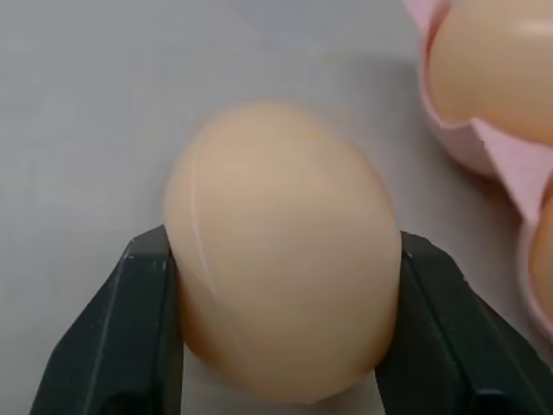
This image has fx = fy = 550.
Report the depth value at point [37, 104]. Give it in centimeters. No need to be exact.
13 cm

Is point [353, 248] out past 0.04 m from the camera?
Yes

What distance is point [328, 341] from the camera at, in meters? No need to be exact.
0.07 m

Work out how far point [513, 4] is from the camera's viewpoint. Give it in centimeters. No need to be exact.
11 cm

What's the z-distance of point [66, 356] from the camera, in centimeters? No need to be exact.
6 cm

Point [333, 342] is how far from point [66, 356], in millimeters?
35 mm

